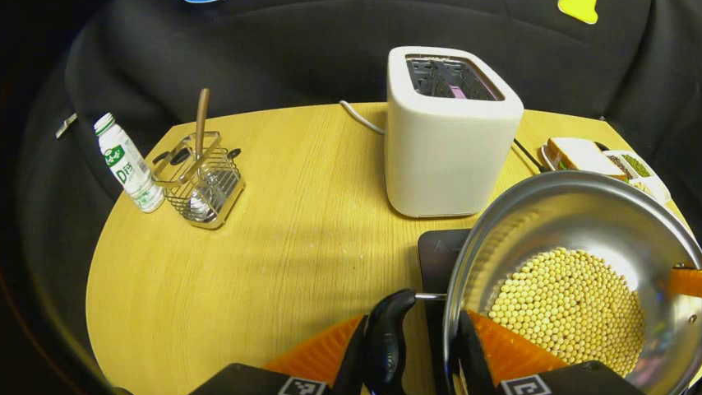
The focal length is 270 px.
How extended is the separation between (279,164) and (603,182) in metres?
0.411

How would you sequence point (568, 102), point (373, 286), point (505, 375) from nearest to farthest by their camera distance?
point (505, 375) < point (373, 286) < point (568, 102)

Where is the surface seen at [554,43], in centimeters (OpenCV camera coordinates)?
(47.1, -46.0, 40.9)

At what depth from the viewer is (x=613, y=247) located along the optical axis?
0.155 m

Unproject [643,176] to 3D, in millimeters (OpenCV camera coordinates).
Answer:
(490, -46, 241)

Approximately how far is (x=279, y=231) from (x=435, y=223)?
185 millimetres

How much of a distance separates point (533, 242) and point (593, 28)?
0.740m

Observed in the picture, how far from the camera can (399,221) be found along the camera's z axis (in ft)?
0.989

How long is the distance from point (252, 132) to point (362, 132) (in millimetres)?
220

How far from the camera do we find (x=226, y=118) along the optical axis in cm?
54.5

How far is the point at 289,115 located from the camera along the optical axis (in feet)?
1.673

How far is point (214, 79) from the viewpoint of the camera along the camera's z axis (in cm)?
53.8

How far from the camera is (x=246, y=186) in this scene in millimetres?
376

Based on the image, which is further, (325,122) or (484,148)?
(325,122)

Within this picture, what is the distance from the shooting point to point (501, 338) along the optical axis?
0.090 m

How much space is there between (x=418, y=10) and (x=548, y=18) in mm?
328

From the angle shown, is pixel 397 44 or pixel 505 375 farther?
pixel 397 44

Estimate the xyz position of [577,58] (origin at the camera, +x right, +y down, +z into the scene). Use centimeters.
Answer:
(57.2, -44.8, 42.2)

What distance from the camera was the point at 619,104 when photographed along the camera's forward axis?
0.479 metres

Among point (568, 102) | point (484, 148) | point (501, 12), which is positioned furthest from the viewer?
point (568, 102)

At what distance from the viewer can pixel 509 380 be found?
0.174ft

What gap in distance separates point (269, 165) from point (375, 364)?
0.363 m
